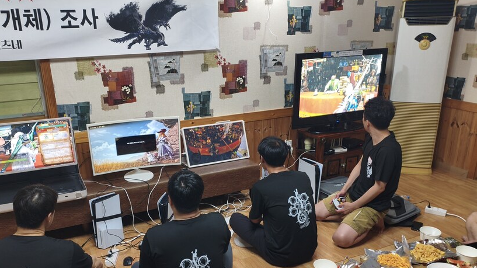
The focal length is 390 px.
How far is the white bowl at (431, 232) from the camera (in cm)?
257.0
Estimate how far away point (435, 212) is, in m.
3.45
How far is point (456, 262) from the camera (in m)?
2.22
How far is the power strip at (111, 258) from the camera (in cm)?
294.0
